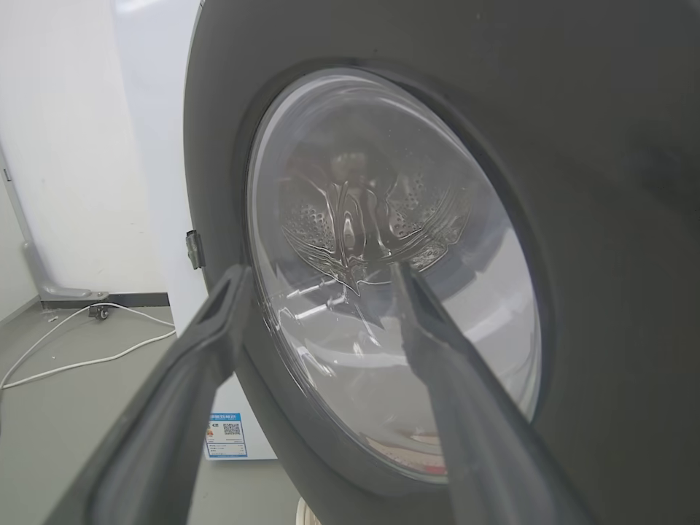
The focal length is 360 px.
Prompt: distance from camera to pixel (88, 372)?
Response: About 876 mm.

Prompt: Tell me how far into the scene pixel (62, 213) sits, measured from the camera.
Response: About 1005 mm.

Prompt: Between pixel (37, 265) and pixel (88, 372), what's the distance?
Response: About 452 mm.

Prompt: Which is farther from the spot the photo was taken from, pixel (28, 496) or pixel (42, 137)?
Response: Pixel (42, 137).

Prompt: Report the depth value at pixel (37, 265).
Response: About 1052 mm.

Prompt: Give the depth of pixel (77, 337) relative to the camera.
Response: About 1004 mm.

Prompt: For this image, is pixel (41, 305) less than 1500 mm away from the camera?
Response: Yes.

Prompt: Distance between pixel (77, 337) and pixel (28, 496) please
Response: About 515 mm.

